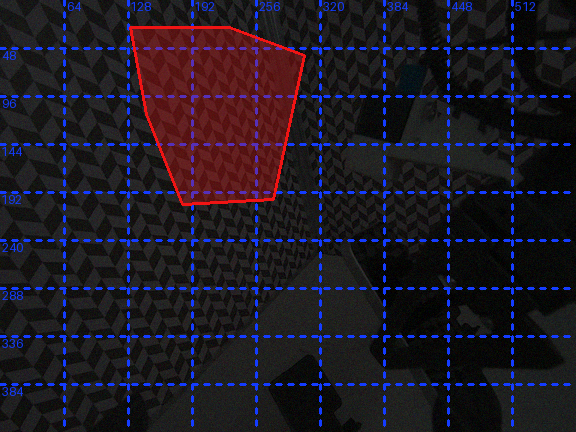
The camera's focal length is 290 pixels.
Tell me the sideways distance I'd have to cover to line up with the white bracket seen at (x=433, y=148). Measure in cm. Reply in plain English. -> For the fingers to line up with the white bracket seen at (x=433, y=148), the hand should shift 8.4 centimetres right.
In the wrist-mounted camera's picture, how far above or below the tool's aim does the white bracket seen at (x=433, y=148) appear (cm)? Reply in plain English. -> In the tool frame, the white bracket seen at (x=433, y=148)'s up/down displacement from the approach line is 5.8 centimetres up.
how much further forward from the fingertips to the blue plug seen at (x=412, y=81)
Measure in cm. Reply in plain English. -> Ignoring sideways offset, the blue plug seen at (x=412, y=81) is ahead of the fingertips along the gripper's axis by 11.5 centimetres.
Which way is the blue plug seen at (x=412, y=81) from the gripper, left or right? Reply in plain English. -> For alignment with the blue plug seen at (x=412, y=81), the direction of travel is right.
